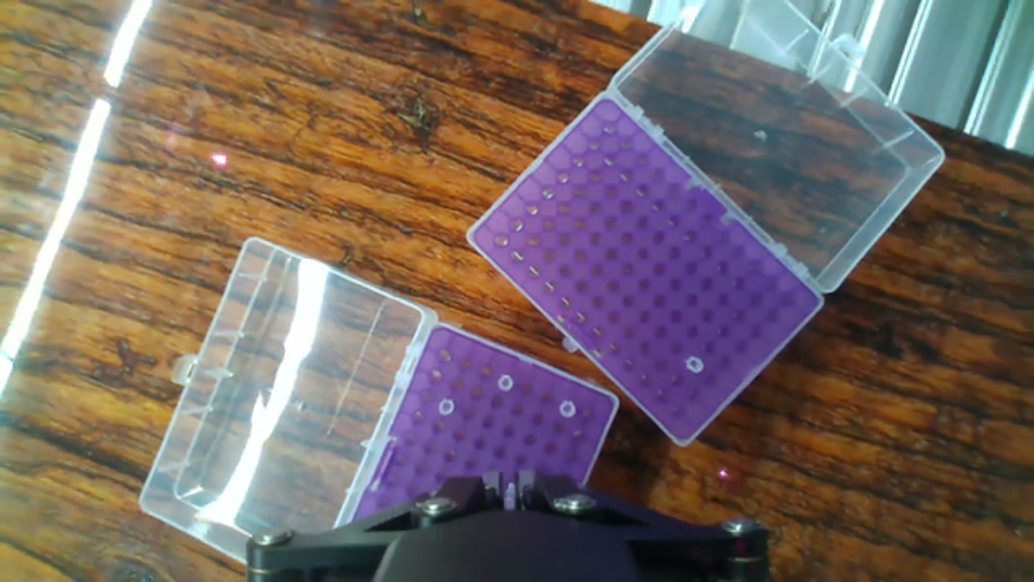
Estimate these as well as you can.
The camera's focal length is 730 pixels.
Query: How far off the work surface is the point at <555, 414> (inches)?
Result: It's 1.8 inches up.
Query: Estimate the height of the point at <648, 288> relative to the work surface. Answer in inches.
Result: It's 1.7 inches up.
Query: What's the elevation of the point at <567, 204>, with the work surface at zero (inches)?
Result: It's 1.7 inches up.
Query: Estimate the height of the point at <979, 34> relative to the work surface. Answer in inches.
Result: It's 0.0 inches up.
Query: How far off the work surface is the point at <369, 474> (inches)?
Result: It's 1.6 inches up.
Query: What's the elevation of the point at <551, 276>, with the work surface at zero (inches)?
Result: It's 1.7 inches up.
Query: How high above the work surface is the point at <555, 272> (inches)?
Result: Its height is 1.7 inches.
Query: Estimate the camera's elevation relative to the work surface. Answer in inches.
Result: The camera is at 13.1 inches.
